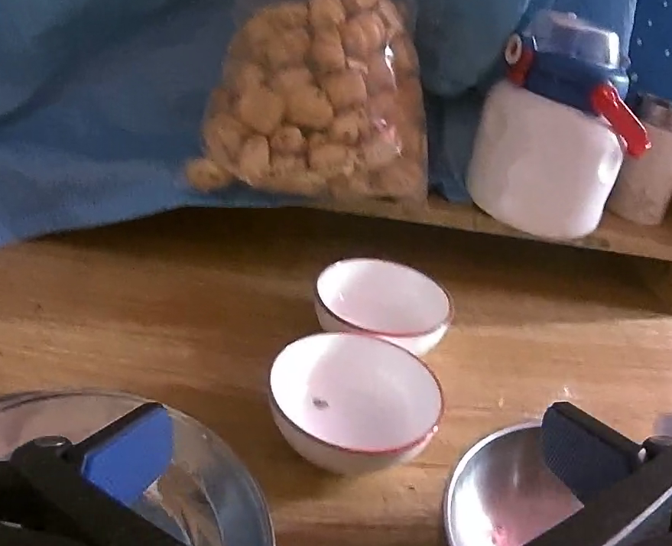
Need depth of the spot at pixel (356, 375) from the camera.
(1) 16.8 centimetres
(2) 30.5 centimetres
(2)
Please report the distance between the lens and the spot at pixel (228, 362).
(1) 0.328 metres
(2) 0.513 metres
(1)
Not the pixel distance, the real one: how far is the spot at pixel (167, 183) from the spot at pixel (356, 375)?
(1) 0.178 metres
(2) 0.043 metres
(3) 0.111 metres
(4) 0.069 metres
(1)
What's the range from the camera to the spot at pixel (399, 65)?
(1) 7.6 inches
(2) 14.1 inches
(2)
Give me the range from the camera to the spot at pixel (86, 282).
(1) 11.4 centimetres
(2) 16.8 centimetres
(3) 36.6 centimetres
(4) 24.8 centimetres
(3)
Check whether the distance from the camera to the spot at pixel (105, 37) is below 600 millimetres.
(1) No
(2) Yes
(2)
